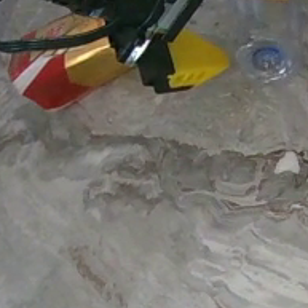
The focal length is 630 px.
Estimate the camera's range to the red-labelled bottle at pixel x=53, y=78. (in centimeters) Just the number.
63.6

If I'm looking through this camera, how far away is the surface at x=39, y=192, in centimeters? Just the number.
65.2

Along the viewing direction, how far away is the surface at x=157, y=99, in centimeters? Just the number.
58.4

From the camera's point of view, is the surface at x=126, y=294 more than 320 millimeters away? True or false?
True

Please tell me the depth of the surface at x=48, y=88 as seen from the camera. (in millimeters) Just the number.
649

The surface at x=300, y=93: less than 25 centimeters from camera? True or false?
False

